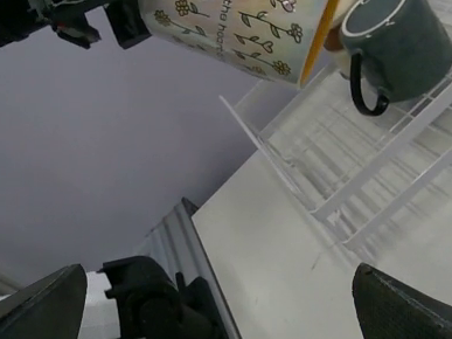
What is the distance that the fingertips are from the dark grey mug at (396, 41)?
Around 380 mm, I'd say.
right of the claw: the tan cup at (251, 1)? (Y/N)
Y
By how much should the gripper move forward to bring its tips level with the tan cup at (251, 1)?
184 mm ahead.
